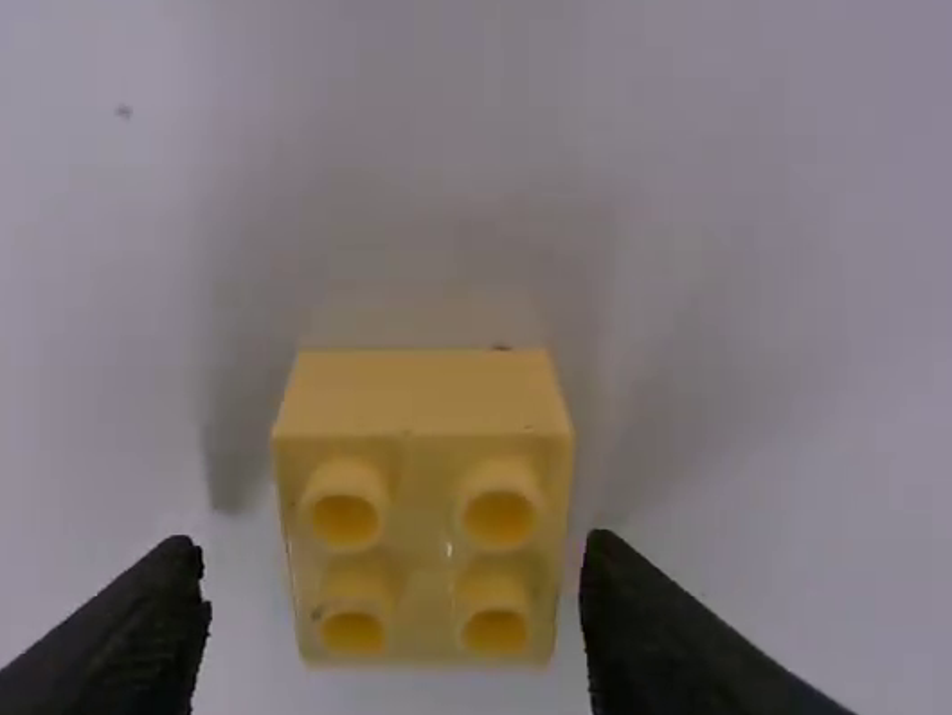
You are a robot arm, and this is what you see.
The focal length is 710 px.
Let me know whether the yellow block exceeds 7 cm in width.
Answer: nope
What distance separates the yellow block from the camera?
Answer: 7.5 cm
